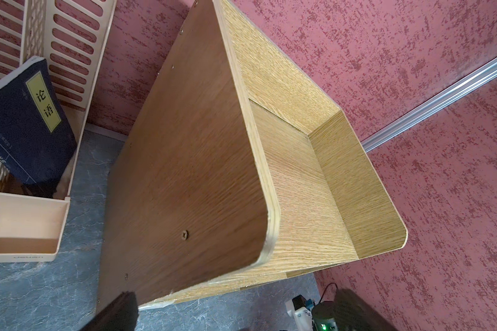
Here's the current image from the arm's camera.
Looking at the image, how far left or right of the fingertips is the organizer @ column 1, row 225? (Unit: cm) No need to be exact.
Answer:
left 36 cm
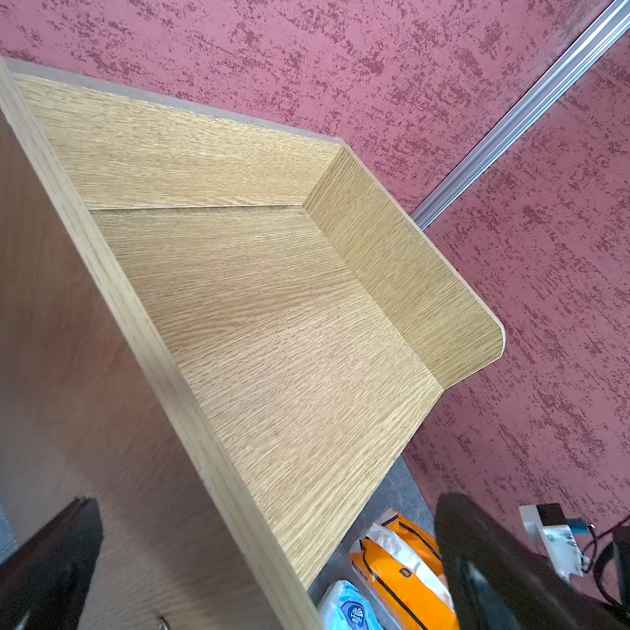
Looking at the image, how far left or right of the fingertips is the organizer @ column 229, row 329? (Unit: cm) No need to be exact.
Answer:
left 3 cm
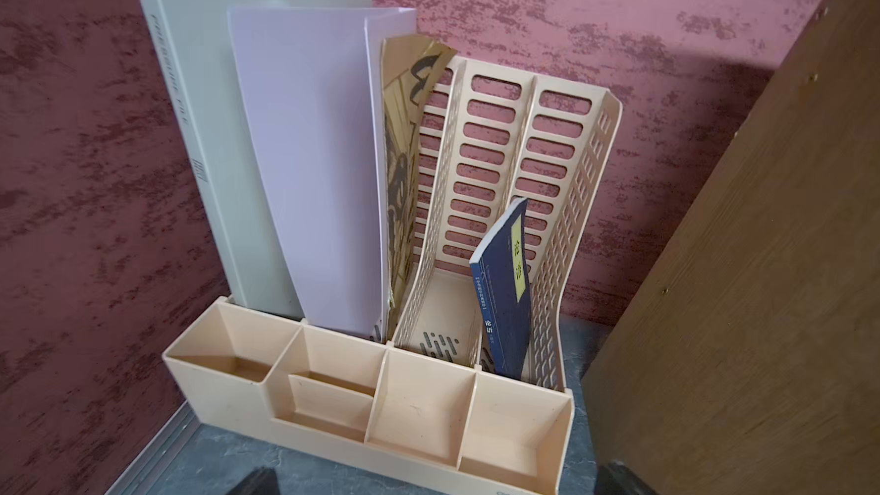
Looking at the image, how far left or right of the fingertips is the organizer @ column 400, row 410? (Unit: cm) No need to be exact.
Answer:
left 4 cm
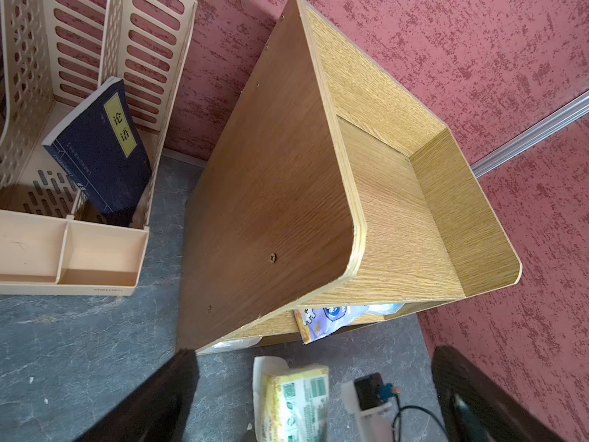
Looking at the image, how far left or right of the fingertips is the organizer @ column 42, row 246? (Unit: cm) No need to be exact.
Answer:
left 35 cm
